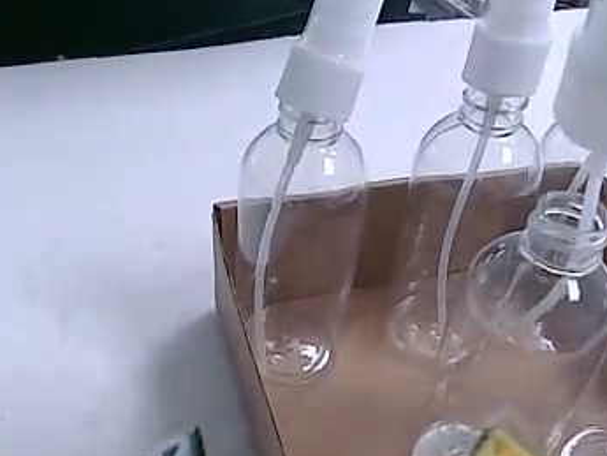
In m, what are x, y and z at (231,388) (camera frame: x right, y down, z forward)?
(-0.028, 0.063, 0.308)

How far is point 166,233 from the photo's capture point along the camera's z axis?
1.246ft

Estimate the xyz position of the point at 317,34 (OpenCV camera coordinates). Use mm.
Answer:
(4, -56, 235)

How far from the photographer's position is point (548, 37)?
249mm

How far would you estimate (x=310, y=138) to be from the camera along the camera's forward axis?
0.816ft

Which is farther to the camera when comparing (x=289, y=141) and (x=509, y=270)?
(x=289, y=141)

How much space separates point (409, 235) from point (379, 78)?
22.4cm

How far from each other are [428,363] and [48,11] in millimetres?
482

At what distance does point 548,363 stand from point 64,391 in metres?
0.184

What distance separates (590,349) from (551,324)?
20 millimetres

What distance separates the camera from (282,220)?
0.261 meters

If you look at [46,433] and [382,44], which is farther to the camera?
[382,44]

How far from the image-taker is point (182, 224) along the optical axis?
0.385m

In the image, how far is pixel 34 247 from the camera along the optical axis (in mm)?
367

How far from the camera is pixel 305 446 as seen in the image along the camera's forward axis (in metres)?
0.287

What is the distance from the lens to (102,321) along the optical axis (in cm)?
33.3

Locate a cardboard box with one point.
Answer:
[275, 421]

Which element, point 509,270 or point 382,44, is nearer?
point 509,270
